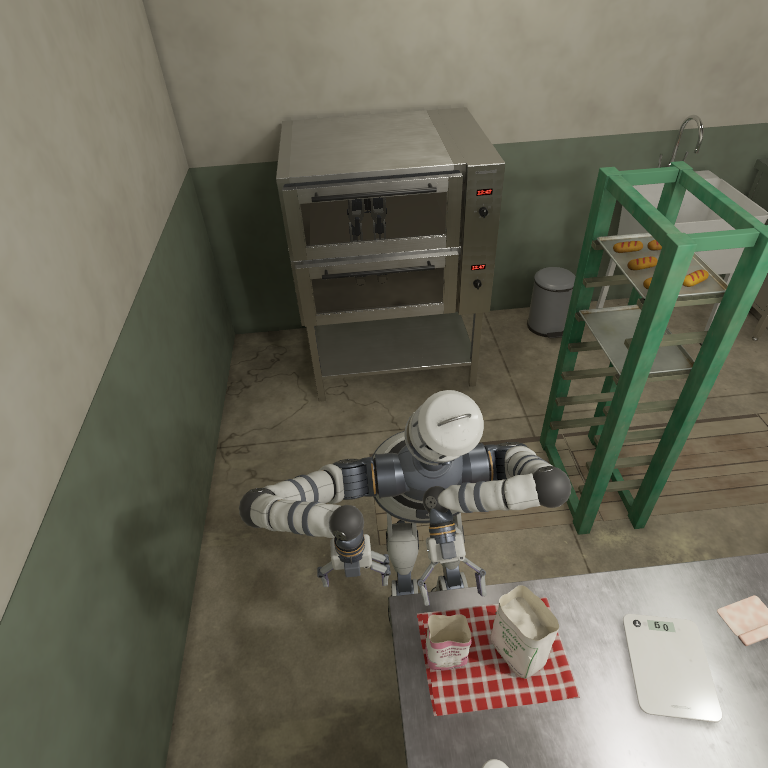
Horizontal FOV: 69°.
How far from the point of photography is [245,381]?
333.0cm

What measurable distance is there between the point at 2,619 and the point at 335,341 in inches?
91.03

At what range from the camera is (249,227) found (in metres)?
3.195

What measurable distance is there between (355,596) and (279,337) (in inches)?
73.59

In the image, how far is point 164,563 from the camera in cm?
205.6

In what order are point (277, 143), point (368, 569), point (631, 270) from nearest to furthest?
1. point (631, 270)
2. point (368, 569)
3. point (277, 143)

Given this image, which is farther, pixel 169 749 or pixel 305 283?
pixel 305 283

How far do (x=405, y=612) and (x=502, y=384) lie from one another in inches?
79.44

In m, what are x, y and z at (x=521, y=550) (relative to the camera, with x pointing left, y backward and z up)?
(-0.600, -2.431, -0.727)

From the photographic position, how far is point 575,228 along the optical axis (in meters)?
3.409

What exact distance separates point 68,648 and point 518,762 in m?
1.088

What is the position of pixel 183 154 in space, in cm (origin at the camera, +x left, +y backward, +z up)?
(103.2, -286.7, 118.1)

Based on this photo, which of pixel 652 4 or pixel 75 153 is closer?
pixel 75 153

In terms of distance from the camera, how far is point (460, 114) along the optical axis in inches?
109.84

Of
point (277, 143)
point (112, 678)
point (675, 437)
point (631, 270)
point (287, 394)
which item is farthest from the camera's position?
point (287, 394)

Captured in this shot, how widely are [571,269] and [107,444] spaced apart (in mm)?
2955

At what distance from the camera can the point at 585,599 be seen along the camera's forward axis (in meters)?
1.394

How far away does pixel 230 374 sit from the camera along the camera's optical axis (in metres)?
3.384

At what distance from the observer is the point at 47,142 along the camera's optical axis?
4.982 ft

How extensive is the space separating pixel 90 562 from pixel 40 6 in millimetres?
1548

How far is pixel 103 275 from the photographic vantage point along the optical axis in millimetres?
1786

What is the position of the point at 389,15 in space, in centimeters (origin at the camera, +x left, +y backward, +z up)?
(-2.5, -257.7, 170.5)

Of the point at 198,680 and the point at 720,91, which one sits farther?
the point at 720,91
